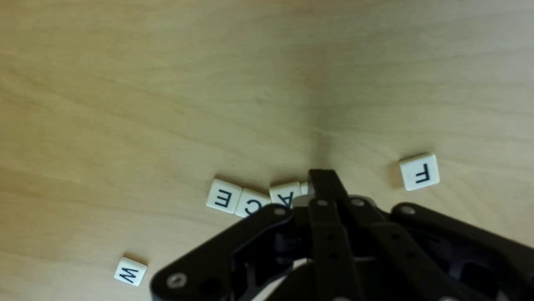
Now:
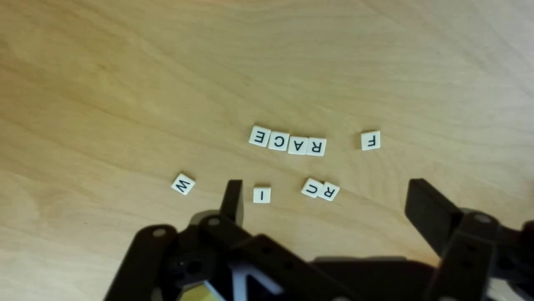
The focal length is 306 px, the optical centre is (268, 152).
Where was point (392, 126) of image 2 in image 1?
[457, 142]
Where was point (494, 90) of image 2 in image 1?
out of view
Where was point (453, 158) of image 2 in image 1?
out of view
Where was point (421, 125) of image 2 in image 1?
[517, 132]
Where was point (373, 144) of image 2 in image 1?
[425, 178]
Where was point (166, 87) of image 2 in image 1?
[59, 137]
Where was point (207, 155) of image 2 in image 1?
[152, 228]
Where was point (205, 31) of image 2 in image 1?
[87, 35]
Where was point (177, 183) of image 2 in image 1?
[120, 272]
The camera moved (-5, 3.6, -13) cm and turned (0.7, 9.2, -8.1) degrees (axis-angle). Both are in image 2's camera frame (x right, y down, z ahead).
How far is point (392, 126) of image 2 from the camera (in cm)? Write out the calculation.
Same point in image 1: (457, 142)
Lens distortion: small
With the camera's turn undone = (457, 142) rotated by (-0.7, -9.2, 8.1) degrees = (394, 168)
Shift in y = 168 - 126 = 42 px
Pixels from centre = 168 - 152 = 16 px
Depth = (focal length * move down - pixels from centre * move ahead) / shift = (306 * 3.6 - 16 * (-13)) / 42 = (1101.6 - (-208)) / 42 = 1309.6 / 42 = 31.2 cm
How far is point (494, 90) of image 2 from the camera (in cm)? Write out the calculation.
Same point in image 1: out of view, so can't triangulate
Depth ~ 30.0 cm
